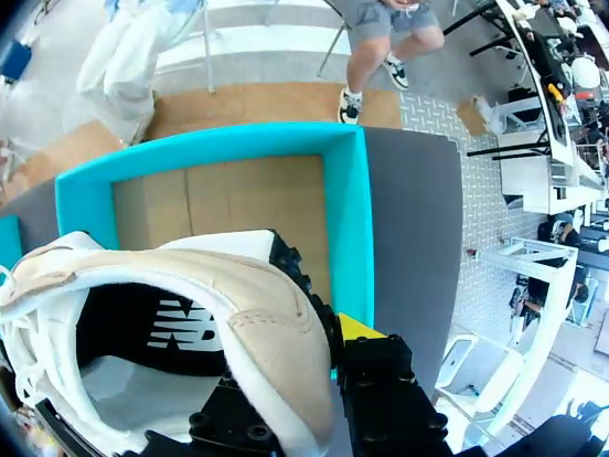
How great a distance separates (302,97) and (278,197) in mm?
950

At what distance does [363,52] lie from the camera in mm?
668

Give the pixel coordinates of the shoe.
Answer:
[172, 322]

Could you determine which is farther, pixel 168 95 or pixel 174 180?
pixel 168 95

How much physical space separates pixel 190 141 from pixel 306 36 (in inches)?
51.48

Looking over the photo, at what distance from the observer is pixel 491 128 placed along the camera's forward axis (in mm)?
1076

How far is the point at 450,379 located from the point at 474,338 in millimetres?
316

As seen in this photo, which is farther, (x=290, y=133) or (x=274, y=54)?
(x=274, y=54)

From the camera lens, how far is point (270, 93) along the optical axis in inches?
40.16

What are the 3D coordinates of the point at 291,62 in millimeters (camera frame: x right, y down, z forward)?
(-83, -892, 1018)

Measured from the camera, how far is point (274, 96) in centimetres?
102.6

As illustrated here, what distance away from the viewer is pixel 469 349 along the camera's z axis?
3.333ft

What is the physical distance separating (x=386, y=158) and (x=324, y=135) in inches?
7.60

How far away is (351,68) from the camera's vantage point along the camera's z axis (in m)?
0.839

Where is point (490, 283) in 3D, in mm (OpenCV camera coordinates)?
(1663, 496, 1556)

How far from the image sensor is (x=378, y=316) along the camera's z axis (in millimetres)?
414

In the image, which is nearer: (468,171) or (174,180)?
(174,180)

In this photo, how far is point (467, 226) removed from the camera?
4.587 feet
